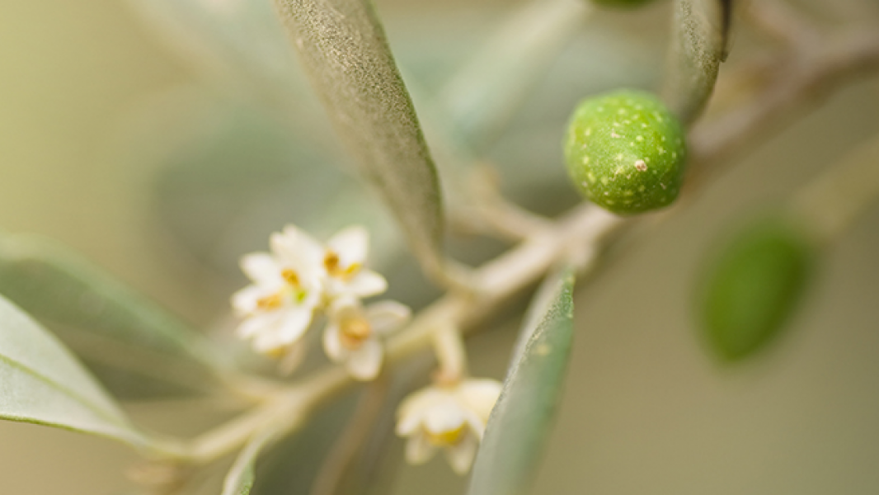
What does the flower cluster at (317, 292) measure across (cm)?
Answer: Roughly 1 centimeter.
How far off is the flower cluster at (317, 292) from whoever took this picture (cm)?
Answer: The flower cluster at (317, 292) sits about 8 centimeters away.
